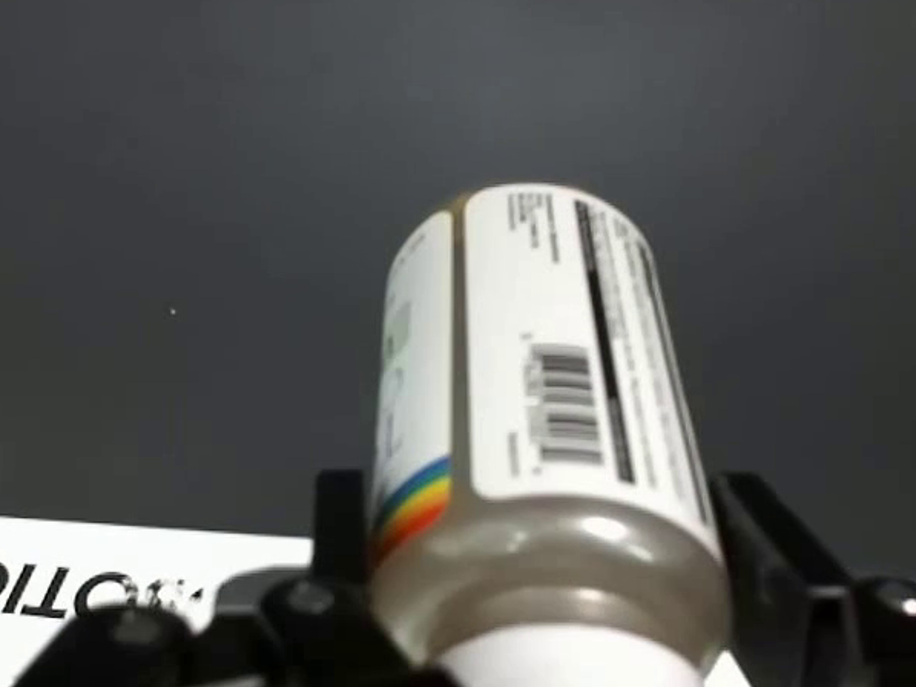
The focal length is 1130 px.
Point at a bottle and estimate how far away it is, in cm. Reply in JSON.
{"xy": [550, 586], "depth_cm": 13.7}
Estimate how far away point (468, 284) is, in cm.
17.2
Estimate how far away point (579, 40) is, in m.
0.337
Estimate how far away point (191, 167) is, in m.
0.389
